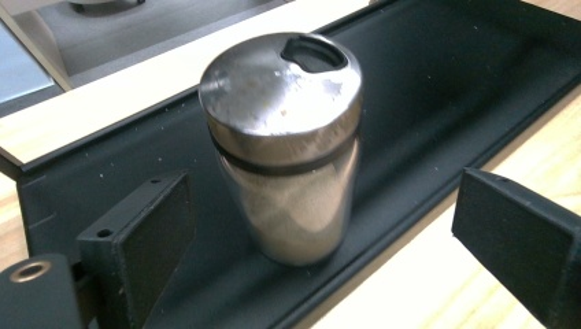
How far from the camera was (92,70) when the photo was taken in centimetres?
133.4

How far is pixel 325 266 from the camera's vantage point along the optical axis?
162mm

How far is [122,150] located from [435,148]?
0.223m

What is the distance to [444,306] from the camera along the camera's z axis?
0.516 ft

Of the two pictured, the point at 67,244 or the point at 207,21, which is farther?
the point at 207,21

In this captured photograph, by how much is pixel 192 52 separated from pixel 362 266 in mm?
264

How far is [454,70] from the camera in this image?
0.853 feet

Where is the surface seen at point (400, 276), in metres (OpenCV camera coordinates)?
(0.062, 0.062, 0.166)

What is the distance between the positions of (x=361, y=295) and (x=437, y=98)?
6.61 inches

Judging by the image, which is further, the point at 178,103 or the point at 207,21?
the point at 207,21

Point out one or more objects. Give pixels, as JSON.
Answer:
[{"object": "steel shaker", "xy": [285, 144]}]

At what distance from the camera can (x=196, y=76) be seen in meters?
0.283

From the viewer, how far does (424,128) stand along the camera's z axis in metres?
0.220

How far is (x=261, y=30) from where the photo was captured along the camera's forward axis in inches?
12.77

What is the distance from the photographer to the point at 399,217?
0.582 feet

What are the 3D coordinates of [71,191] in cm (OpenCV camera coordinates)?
(-14.5, 1.7, 19.6)

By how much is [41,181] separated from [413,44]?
0.326 meters
